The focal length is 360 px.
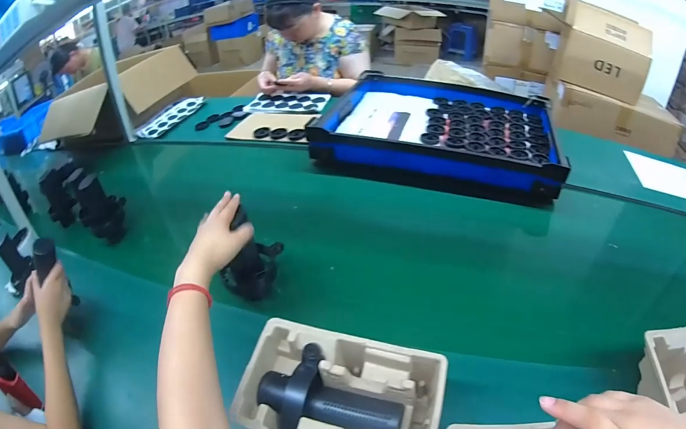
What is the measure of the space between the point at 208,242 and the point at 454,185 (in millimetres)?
535

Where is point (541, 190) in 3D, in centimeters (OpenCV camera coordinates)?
(43.6, -6.2, 71.2)

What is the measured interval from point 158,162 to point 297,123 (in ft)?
1.90

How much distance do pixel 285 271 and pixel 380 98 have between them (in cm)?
70.2

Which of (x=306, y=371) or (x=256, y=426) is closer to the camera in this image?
(x=256, y=426)

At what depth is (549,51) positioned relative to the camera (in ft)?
4.43

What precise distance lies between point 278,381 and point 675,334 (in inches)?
21.38

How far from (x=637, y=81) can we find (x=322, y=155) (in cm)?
120.7

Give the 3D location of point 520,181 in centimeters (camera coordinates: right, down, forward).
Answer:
(38.0, -7.7, 71.0)

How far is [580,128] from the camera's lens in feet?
3.76

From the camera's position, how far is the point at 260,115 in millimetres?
1110

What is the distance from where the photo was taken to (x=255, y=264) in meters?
0.59

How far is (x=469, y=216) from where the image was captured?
0.73 m

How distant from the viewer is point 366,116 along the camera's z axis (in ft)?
3.34

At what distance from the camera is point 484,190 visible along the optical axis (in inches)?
29.46

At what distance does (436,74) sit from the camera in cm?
160.6

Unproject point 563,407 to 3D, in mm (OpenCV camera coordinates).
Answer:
(151, 139, 194)

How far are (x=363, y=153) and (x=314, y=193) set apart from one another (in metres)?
0.14

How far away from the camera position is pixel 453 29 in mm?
3633
